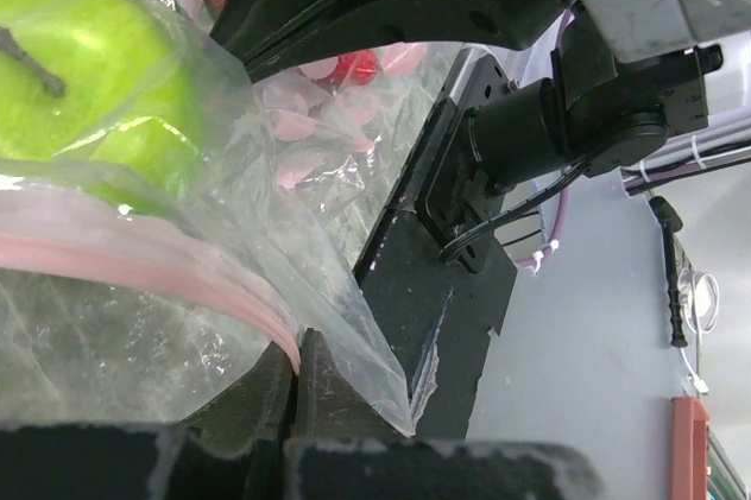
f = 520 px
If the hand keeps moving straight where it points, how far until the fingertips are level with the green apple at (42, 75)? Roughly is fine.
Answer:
3 in
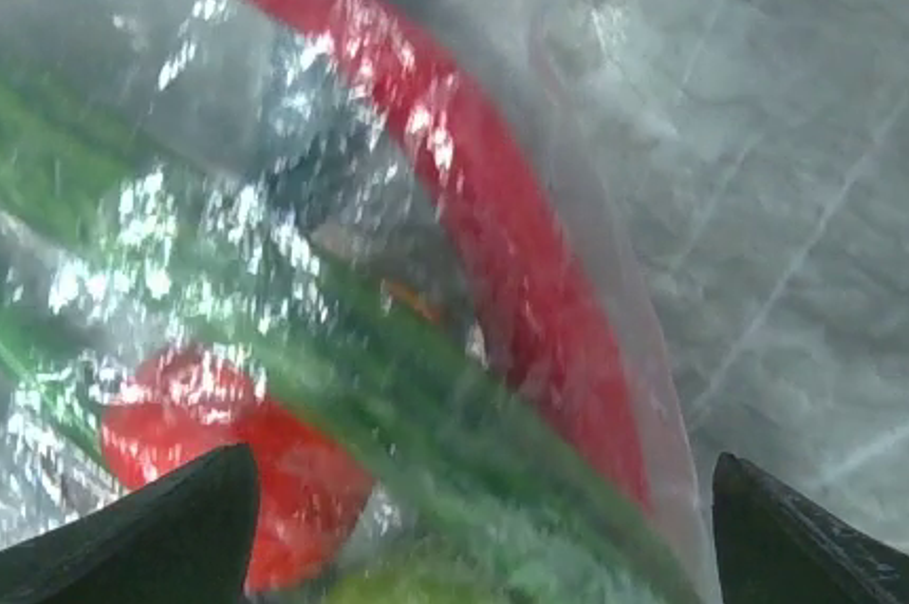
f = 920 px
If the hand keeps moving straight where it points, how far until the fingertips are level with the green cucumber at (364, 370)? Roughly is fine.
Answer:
1 in
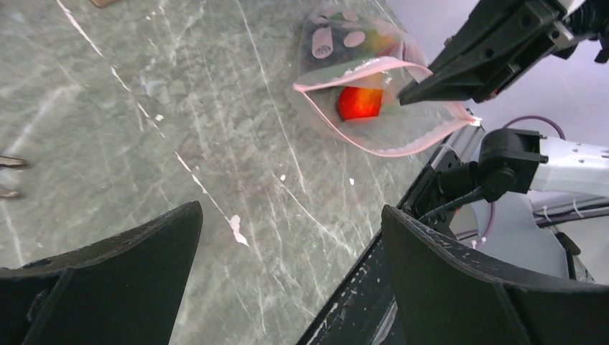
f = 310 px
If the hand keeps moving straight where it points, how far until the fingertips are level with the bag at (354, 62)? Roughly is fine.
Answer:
7 in
